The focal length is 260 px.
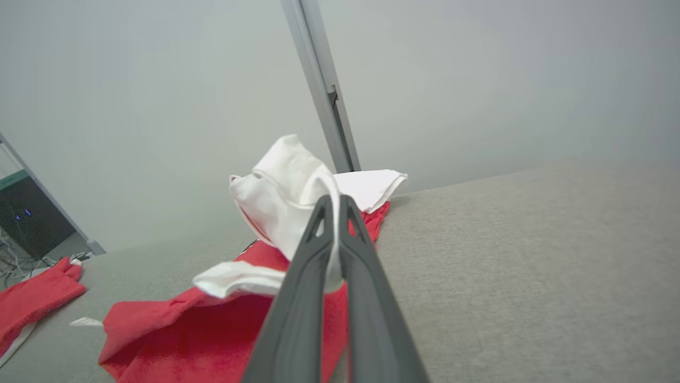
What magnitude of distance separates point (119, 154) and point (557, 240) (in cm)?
96.3

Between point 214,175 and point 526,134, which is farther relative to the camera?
point 214,175

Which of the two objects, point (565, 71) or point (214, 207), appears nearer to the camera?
point (565, 71)

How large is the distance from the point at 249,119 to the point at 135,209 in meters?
0.526

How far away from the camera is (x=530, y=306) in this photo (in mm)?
187

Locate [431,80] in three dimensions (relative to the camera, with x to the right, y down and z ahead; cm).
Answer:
(19.1, -22.1, 53.4)

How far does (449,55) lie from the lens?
50.8 cm

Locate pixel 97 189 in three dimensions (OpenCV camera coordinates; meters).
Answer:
(-0.756, 0.004, 0.790)

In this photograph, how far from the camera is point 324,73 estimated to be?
21.99 inches

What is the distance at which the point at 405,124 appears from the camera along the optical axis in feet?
1.925

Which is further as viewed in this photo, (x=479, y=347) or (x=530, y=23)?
(x=530, y=23)

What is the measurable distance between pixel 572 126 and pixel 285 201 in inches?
26.68

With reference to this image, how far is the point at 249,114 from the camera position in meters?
0.618

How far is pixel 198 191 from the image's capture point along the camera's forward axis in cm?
74.6

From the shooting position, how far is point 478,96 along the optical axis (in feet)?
1.762

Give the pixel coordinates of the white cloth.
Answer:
[281,196]

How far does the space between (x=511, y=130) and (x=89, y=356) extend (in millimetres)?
774

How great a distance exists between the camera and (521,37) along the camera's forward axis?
1.560 feet
